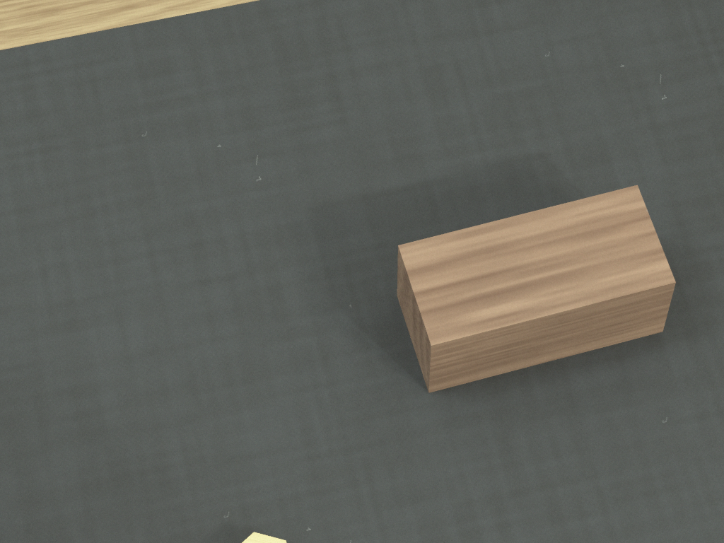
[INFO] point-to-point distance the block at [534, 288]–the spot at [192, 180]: 5.6 in.
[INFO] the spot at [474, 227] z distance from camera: 29.7 in.
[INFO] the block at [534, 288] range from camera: 29.3 in.
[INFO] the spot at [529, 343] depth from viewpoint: 29.7 in.
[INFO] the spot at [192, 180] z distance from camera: 31.8 in.
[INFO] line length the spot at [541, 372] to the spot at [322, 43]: 6.2 in.
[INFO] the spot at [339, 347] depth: 30.6 in.
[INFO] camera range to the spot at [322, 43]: 32.9 in.
